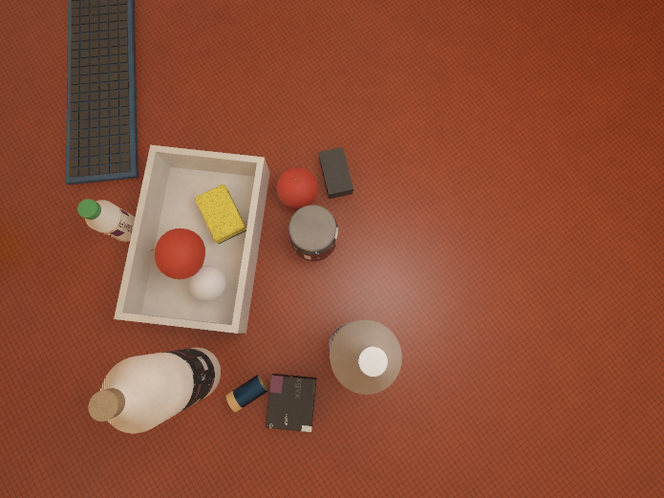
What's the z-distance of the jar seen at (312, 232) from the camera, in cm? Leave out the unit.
68.6
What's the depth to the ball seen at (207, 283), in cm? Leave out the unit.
70.2
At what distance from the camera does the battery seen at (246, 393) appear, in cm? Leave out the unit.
70.1
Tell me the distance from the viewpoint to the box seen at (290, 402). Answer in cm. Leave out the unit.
70.4
